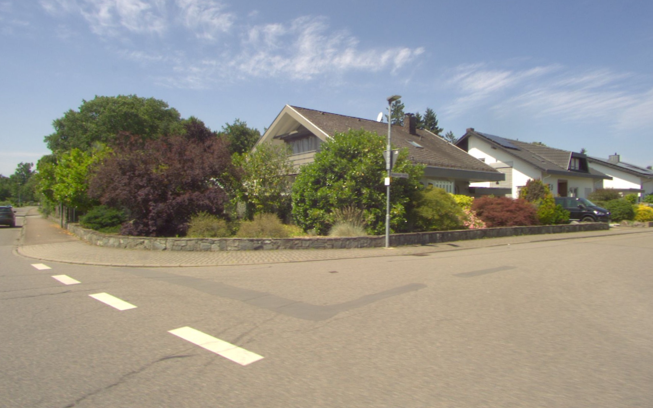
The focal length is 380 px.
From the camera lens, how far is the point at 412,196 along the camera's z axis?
15.8 meters

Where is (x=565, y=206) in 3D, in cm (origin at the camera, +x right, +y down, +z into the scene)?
(1612, 13, 2507)

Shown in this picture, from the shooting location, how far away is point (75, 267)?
9798 millimetres

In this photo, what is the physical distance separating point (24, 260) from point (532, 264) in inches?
558

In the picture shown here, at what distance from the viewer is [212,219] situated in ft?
47.3

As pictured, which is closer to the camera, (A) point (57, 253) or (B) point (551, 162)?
(A) point (57, 253)

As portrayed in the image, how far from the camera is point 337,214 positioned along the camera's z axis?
15445mm

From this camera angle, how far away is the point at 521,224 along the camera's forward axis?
1827 cm

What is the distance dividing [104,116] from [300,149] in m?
68.9

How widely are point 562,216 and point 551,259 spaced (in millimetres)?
14436

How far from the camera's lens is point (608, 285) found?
698 centimetres

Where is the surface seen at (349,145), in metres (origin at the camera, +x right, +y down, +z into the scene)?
(1.02, -2.48, 16.51)

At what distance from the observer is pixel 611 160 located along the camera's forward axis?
178ft

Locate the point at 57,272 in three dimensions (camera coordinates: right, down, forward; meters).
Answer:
(-6.34, 1.54, 8.94)

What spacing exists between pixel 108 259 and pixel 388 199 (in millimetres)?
10043

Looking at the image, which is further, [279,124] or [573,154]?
[573,154]

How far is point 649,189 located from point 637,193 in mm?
6711

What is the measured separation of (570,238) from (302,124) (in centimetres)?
1498

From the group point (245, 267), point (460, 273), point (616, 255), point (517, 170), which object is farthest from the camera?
point (517, 170)

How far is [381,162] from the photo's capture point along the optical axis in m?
15.7

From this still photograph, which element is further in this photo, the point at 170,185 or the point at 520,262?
the point at 170,185

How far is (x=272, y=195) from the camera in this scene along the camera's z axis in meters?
21.4

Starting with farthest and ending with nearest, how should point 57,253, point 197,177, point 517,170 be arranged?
1. point 517,170
2. point 197,177
3. point 57,253
